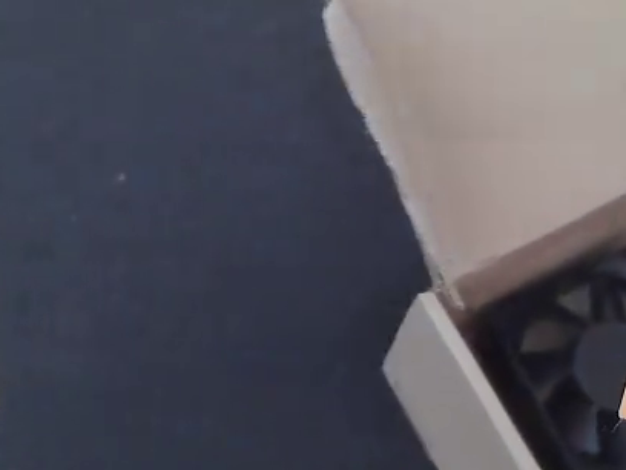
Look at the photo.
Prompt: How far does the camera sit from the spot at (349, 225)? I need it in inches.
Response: 16.1 in

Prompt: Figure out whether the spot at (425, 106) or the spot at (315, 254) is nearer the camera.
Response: the spot at (425, 106)

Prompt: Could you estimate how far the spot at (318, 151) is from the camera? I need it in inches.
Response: 16.8 in

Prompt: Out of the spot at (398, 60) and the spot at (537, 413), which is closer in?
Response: the spot at (398, 60)

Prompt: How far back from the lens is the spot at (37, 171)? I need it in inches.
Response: 16.0 in

